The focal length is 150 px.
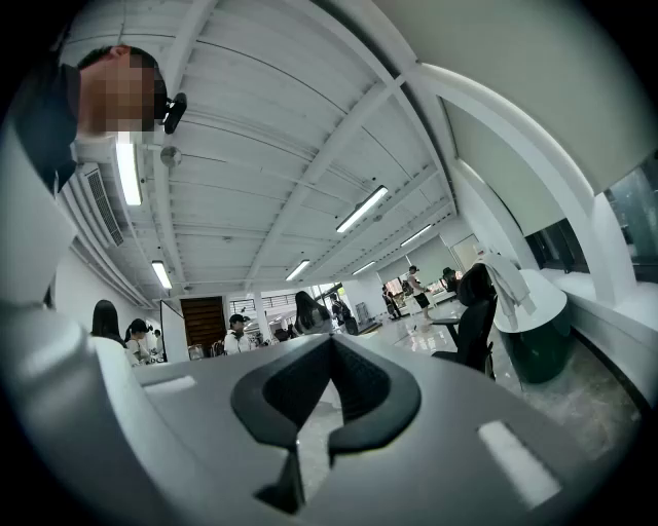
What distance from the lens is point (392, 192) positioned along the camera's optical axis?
2736 mm

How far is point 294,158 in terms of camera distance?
160.5 cm

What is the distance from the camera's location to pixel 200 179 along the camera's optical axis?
1309 mm

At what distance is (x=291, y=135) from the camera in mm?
1336

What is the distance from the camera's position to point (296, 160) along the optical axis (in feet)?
5.365

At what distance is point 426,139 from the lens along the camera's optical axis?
157.1cm

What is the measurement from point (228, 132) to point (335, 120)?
1.085 meters

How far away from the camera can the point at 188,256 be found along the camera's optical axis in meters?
2.240

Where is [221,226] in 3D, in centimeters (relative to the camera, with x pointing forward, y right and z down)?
(205.9, -172.6, -50.5)

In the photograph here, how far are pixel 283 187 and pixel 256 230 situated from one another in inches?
38.16

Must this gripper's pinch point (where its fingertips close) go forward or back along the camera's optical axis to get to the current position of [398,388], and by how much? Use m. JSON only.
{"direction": "back", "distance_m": 0.055}

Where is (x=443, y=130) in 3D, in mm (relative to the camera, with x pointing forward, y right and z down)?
(1366, 1376, -1615)

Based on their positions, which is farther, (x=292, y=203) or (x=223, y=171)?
(x=292, y=203)

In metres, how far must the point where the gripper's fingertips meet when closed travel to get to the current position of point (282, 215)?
2.394

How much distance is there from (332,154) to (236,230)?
1.856m

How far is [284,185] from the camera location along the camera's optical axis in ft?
6.199

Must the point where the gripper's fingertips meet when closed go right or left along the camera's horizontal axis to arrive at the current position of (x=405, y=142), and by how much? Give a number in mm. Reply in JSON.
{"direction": "right", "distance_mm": 1006}

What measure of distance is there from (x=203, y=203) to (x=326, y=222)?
2.057m

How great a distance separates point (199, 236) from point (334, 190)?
2272 mm

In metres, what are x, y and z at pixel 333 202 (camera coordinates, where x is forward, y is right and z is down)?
(2.515, -0.005, -0.948)

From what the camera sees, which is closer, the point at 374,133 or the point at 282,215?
the point at 374,133

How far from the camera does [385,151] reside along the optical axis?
1.851m

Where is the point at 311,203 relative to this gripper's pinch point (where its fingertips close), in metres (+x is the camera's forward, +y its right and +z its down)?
(2.252, -0.355, -0.929)

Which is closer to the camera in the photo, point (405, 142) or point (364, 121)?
point (364, 121)

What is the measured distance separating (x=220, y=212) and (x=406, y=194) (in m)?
3.111
